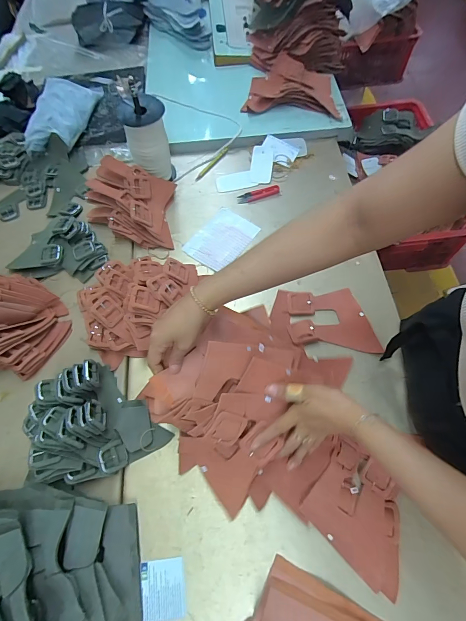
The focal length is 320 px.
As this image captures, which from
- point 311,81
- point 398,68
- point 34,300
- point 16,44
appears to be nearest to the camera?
point 34,300

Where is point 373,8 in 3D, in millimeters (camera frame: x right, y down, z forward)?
(536, -1149, 1249)

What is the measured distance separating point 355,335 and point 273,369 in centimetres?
23.6

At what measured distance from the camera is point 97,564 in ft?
1.43

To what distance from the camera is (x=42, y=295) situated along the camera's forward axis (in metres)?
0.62

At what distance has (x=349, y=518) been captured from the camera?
47.2 cm

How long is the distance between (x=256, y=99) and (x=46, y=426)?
2.883ft

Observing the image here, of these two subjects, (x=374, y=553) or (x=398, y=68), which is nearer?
(x=374, y=553)

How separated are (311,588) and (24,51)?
1.58 metres

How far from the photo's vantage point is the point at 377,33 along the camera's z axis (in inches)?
51.07

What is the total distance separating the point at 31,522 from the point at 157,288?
40.5cm

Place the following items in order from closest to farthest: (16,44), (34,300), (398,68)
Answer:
(34,300) < (16,44) < (398,68)

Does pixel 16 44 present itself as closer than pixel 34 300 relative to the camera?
No

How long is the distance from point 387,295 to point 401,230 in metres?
0.34

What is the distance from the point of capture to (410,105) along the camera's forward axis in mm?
1139

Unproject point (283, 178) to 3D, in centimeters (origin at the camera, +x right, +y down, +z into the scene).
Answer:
(12.2, -32.1, 78.6)

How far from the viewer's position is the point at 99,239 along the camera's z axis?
0.73 metres

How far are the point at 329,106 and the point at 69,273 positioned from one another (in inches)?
30.44

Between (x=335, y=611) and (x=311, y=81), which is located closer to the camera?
(x=335, y=611)

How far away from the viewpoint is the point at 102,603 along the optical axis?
0.41 m

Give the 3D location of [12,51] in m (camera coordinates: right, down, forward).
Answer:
(-0.734, -0.864, 1.072)

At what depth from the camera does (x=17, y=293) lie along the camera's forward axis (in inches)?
23.61

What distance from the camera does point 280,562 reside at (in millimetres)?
462
